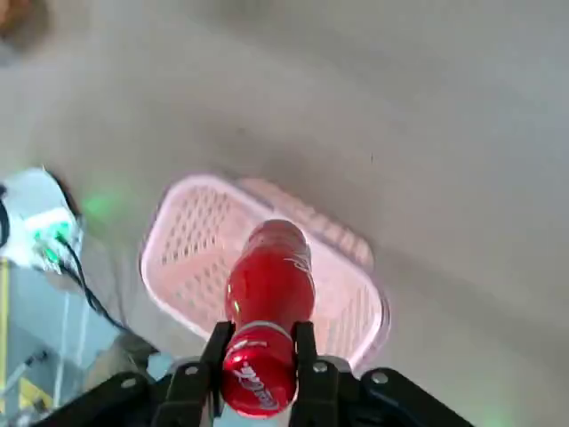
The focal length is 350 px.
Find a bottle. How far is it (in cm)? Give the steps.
Location: (269, 289)
Edge pixels: (227, 317), (307, 320)
Apparent span = sqrt((307 - 227)**2 + (320 - 317)**2) = 80 px
Real span ~ 3.8 cm
Depth = focal length * real span / apparent span = 350 * 3.8 / 80 = 16.6 cm
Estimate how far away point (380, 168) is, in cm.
47.9
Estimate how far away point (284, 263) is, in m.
0.182
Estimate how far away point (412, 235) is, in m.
0.488
